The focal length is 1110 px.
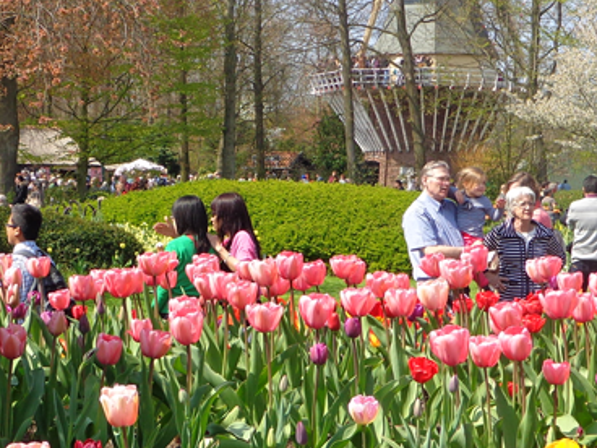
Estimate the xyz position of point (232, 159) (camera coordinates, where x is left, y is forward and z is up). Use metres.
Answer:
(1.59, 26.91, 1.55)

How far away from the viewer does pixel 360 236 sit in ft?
48.1

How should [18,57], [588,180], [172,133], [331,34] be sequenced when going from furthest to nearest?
1. [331,34]
2. [172,133]
3. [18,57]
4. [588,180]

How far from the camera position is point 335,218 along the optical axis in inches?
591

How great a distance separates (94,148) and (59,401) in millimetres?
19559

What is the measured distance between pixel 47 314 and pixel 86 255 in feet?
29.6

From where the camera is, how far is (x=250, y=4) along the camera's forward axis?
1175 inches

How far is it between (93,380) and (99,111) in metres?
21.9

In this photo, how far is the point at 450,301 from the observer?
5.98 m

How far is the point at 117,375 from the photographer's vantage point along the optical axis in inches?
153

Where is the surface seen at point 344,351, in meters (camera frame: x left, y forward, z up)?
(-0.18, 4.49, -0.51)

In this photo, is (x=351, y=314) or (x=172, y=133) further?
(x=172, y=133)

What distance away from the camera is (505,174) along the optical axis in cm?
3452

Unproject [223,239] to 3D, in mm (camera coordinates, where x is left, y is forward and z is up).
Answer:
(422, 6209, -86)

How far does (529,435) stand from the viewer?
12.0 ft

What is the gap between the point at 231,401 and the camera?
4.10 meters

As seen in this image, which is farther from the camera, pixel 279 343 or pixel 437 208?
pixel 437 208

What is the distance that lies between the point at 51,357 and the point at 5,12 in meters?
12.2

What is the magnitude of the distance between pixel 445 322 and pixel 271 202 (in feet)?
34.2

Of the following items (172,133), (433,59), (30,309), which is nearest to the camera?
(30,309)

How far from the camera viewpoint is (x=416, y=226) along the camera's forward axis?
254 inches

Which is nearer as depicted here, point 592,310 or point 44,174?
point 592,310

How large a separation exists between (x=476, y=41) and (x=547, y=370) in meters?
30.4
